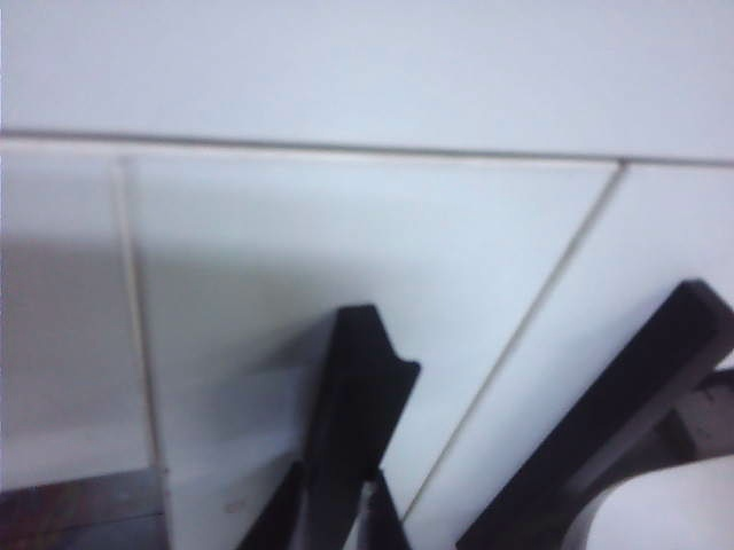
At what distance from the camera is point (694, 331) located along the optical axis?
0.101m

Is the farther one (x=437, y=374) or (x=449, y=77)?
(x=437, y=374)

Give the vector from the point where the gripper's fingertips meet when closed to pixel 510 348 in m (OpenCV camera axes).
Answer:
(0.035, -0.024, 0.007)

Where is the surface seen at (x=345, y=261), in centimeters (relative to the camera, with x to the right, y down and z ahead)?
(-0.4, -0.2, 7.1)

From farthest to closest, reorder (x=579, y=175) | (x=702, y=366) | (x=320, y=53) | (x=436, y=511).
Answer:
(x=436, y=511) → (x=702, y=366) → (x=579, y=175) → (x=320, y=53)

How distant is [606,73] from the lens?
2.50 inches

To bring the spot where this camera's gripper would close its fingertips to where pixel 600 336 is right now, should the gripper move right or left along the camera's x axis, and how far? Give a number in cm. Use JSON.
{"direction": "right", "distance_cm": 5.6}

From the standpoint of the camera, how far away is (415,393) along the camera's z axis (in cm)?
10.1

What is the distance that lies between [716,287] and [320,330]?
8.5cm

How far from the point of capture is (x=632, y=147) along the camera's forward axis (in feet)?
0.240

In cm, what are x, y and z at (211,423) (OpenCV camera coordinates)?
(-2.7, 2.4, 8.6)

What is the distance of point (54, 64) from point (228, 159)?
0.017 m

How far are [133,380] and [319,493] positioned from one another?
3.8cm

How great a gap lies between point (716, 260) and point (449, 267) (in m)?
0.060

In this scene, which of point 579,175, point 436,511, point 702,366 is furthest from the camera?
point 436,511

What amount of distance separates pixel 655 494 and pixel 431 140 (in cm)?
16.2

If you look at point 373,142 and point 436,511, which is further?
point 436,511

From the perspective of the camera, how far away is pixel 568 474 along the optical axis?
0.132 m

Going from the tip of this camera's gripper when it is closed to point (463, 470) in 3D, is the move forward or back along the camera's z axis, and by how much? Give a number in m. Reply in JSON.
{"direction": "forward", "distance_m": 0.042}

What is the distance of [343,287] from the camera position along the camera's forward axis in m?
0.074

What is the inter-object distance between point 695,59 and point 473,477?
0.370 feet

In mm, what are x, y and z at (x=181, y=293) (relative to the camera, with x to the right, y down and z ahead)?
(-25, 2, 66)

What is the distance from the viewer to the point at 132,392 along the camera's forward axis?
76 millimetres

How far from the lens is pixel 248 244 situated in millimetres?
64

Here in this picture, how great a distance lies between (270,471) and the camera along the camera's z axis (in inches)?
4.02

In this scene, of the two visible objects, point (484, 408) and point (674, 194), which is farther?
point (484, 408)

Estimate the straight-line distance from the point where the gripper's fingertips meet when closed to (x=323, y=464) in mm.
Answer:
12
